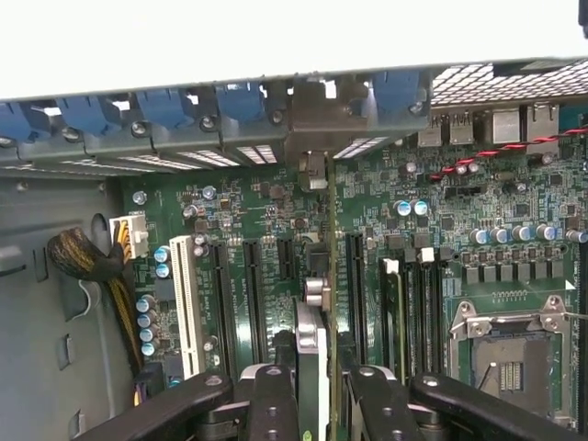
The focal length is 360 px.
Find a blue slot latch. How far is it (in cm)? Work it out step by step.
Position in the image: (241, 99)
Edges: (219, 106), (264, 100)
Apparent size = sqrt((264 - 219)**2 + (106 - 100)**2) = 45 px
Actual size ~ 1.2 cm
Distance from the camera = focal length * actual size / apparent size = 360 * 1.2 / 45 = 9.6 cm
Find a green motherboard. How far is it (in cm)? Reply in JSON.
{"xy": [277, 231], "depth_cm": 21.9}
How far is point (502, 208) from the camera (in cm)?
21.9
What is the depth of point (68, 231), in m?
0.157
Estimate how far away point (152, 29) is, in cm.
6.4
